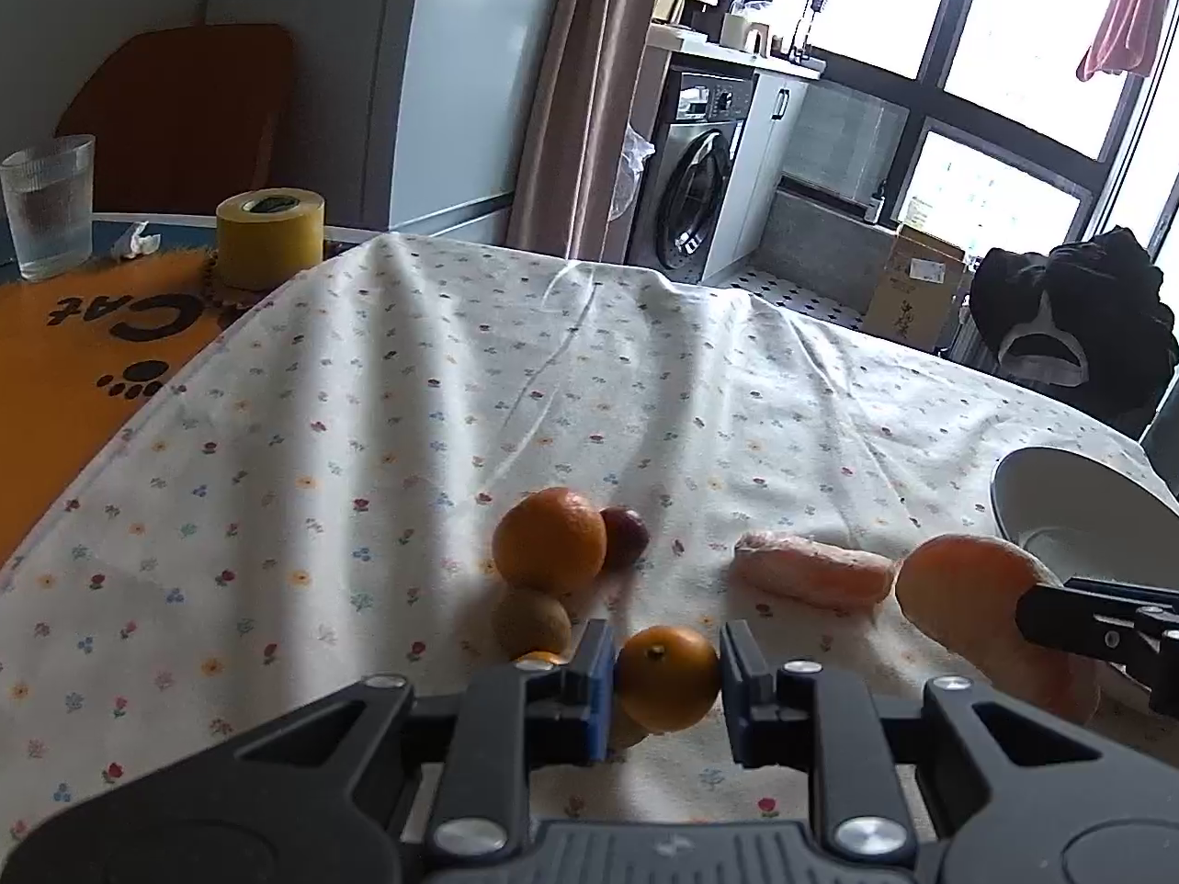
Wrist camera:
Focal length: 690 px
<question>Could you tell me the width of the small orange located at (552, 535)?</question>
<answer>4 centimetres</answer>
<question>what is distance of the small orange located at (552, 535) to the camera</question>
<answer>23 centimetres</answer>
